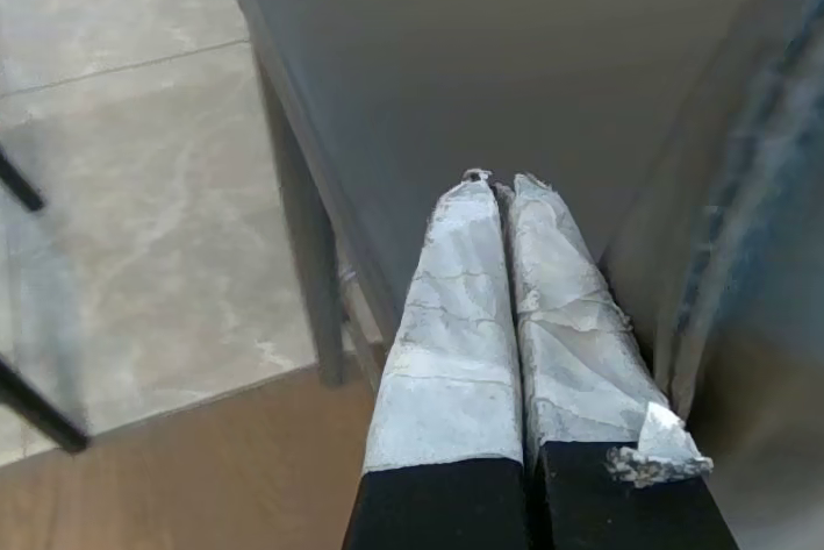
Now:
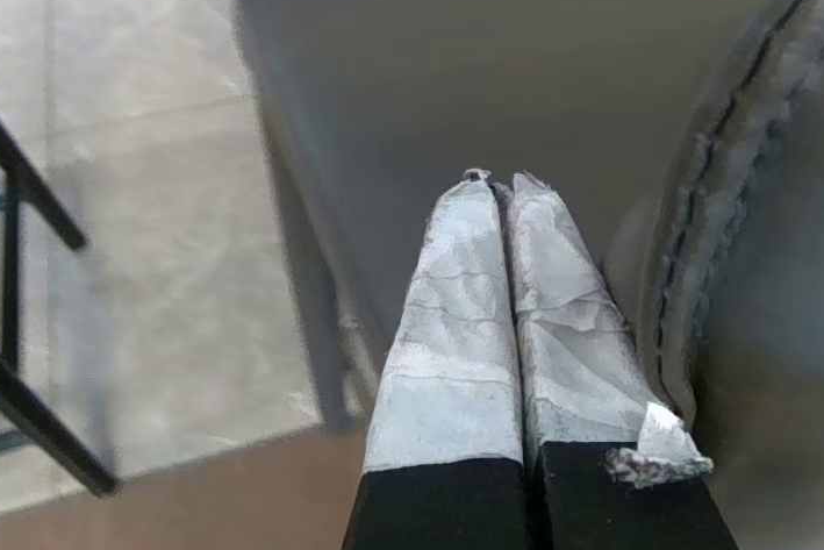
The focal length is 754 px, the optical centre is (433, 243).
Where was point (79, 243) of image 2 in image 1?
[37, 205]
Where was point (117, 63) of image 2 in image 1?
[66, 20]
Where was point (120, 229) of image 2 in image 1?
[78, 189]
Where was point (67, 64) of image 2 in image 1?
[14, 22]
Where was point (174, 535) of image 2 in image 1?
[149, 488]
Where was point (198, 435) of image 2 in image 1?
[167, 390]
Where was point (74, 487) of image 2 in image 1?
[46, 446]
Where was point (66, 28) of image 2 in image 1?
out of view
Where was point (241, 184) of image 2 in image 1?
[200, 139]
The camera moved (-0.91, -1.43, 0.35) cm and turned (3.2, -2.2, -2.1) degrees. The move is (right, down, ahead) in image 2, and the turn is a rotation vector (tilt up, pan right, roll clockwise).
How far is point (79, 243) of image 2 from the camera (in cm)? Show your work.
In image 1: (37, 205)
Lens distortion: small
Without the rotation = (37, 205) rotated by (-3.2, 2.2, 2.1) degrees = (75, 234)
Shift in y = 234 - 243 = -9 px, too small to triangulate
Depth: about 104.4 cm
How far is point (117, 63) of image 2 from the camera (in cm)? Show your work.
In image 1: (66, 20)
Lens distortion: small
Without the rotation = (66, 20) rotated by (-3.2, 2.2, 2.1) degrees = (114, 56)
Shift in y = 56 - 63 = -7 px, too small to triangulate
Depth: about 132.0 cm
